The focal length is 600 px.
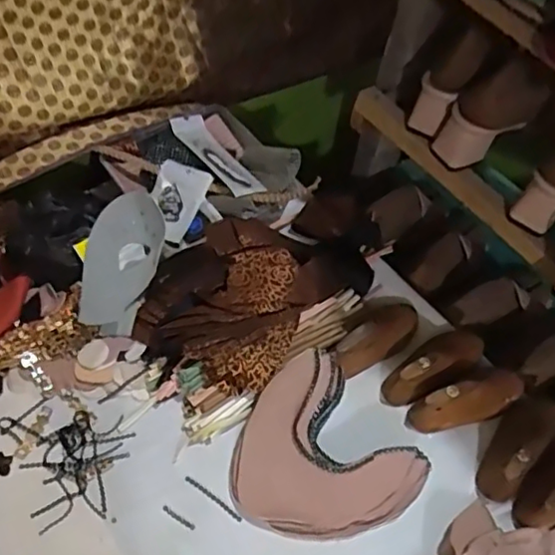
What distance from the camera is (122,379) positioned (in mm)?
663

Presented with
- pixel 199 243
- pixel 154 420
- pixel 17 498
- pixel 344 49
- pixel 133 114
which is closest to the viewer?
pixel 17 498

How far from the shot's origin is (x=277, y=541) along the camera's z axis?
0.587 m

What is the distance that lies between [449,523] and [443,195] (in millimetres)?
601

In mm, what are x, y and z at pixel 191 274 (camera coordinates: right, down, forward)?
(-99, -3, 689)

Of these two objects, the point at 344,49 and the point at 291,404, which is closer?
the point at 291,404

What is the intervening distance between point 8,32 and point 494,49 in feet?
1.745

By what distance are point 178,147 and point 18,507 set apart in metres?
0.485

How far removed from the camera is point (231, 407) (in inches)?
25.52

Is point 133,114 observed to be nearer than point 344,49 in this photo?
Yes

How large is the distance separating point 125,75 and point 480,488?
64.2 centimetres

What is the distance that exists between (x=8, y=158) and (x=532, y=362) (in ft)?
2.299

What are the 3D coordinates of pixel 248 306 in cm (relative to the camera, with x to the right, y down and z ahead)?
(-3.3, 3.2, 66.5)

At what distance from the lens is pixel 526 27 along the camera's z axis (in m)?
0.586

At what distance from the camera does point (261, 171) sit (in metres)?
0.807

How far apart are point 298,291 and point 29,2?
0.439 m

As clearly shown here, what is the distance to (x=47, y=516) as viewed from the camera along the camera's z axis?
1.876 ft

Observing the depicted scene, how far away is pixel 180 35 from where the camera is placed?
0.811 m

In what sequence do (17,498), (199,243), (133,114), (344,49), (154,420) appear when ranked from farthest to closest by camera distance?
(344,49)
(133,114)
(199,243)
(154,420)
(17,498)

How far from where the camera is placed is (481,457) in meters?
0.668

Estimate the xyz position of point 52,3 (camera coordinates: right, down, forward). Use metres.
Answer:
(-0.255, -0.309, 0.679)

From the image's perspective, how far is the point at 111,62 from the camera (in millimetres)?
763

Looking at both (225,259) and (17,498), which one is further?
(225,259)
